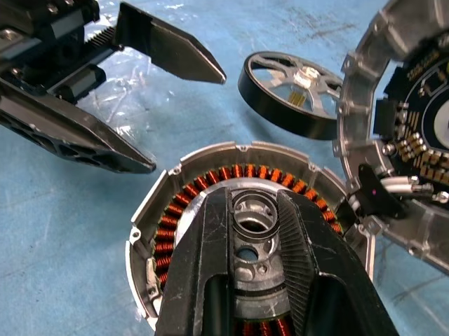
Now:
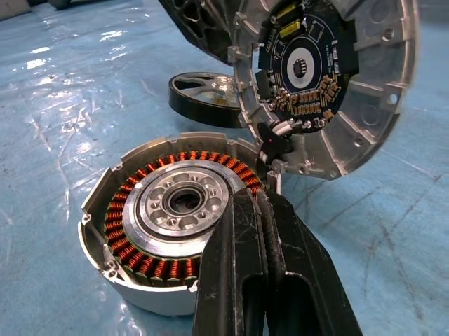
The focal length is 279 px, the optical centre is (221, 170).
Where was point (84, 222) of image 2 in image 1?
[133, 239]
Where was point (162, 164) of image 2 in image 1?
[226, 177]
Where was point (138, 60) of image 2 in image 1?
[204, 14]
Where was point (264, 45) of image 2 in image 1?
[408, 67]
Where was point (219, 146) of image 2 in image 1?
[295, 167]
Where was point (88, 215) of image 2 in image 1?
[138, 231]
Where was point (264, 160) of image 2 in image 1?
[353, 208]
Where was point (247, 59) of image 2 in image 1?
[373, 79]
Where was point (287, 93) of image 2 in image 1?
[423, 145]
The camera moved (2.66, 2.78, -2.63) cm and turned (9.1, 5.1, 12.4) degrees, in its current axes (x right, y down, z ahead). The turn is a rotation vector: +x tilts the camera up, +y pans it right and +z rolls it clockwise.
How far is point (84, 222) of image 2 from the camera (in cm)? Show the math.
In image 1: (133, 239)
Lens distortion: small
Without the rotation = (133, 239) rotated by (-9.1, -5.1, -12.4) degrees = (122, 313)
Shift in y = 313 - 222 = 91 px
Pixels from centre = 313 - 170 = 143 px
Depth = (focal length * move down - pixels from centre * move ahead) / shift = (279 * 2.78 - 143 * (-2.63)) / 91 = (775.62 - (-376.09)) / 91 = 1151.71 / 91 = 12.7 cm
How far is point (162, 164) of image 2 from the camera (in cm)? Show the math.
In image 1: (226, 177)
Lens distortion: small
Without the rotation = (226, 177) rotated by (-9.1, -5.1, -12.4) degrees = (207, 223)
Shift in y = 223 - 164 = 59 px
Pixels from centre = 223 - 170 = 53 px
Depth = (focal length * move down - pixels from centre * move ahead) / shift = (279 * 2.78 - 53 * (-2.63)) / 59 = (775.62 - (-139.39)) / 59 = 915.01 / 59 = 15.5 cm
